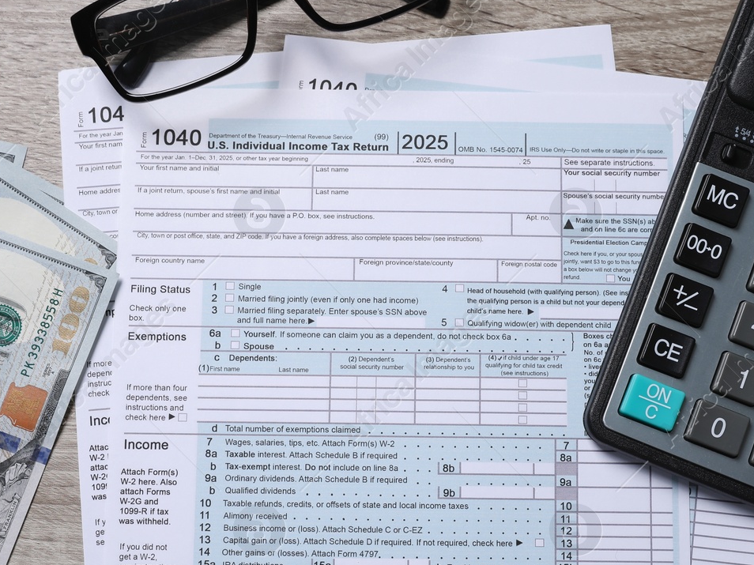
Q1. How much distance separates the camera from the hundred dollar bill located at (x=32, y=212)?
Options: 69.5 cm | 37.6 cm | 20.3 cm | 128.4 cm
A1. 37.6 cm

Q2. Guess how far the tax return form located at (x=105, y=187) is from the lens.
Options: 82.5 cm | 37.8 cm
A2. 37.8 cm

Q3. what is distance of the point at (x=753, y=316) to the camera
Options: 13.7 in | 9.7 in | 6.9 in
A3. 13.7 in

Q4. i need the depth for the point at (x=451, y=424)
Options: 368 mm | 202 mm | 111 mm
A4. 368 mm

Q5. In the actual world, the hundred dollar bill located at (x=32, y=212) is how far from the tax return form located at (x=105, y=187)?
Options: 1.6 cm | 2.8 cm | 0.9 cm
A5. 2.8 cm

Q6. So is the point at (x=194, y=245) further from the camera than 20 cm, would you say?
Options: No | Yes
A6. Yes

